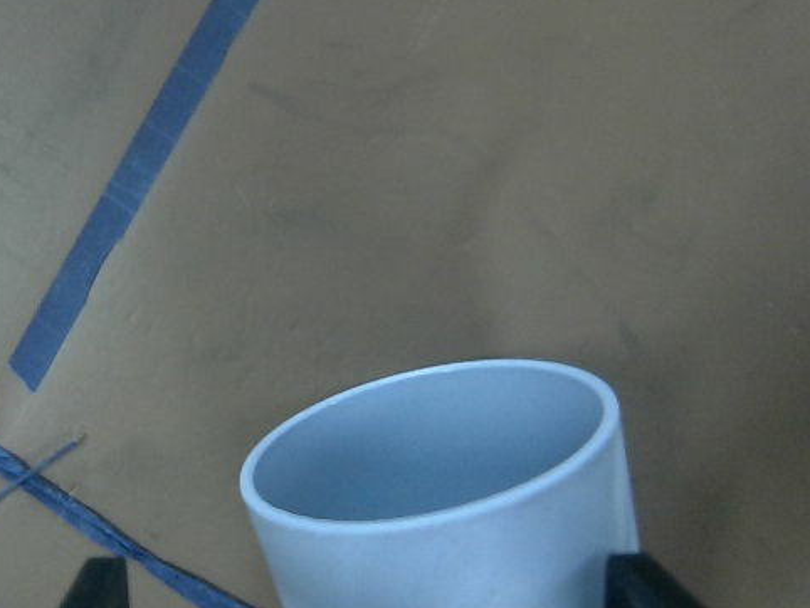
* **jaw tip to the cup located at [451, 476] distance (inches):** 1.8
